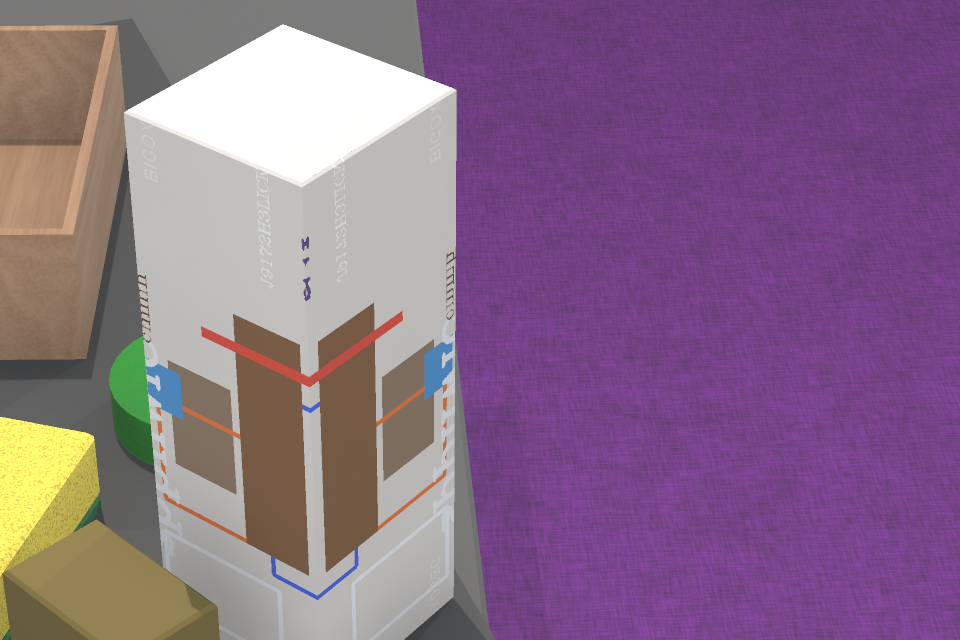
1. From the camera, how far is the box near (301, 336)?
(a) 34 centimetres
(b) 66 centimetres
b
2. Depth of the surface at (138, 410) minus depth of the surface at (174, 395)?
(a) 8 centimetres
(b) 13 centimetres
b
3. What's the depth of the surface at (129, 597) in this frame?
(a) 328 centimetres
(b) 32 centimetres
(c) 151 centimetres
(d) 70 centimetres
d
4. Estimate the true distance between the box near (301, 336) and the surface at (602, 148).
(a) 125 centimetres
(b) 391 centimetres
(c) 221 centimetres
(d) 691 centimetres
c
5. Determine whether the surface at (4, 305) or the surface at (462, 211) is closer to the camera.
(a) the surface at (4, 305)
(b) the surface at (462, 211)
a
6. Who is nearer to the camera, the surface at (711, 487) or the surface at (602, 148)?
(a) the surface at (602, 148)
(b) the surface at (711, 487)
b
